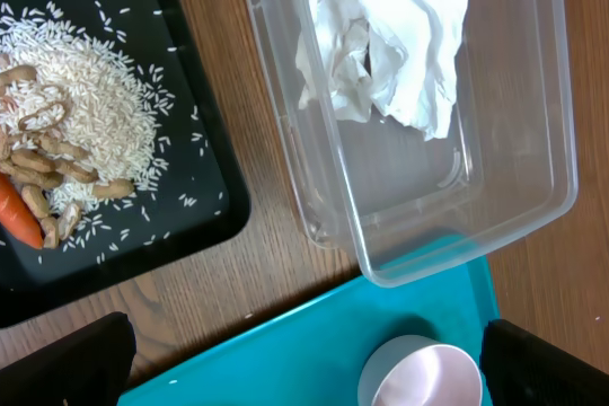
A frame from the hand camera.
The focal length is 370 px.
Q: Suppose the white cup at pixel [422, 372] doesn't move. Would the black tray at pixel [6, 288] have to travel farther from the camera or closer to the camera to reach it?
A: farther
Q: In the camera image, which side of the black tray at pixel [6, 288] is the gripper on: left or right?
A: right
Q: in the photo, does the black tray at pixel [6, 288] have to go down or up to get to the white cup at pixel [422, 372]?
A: down
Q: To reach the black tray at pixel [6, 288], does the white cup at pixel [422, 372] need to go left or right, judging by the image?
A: left
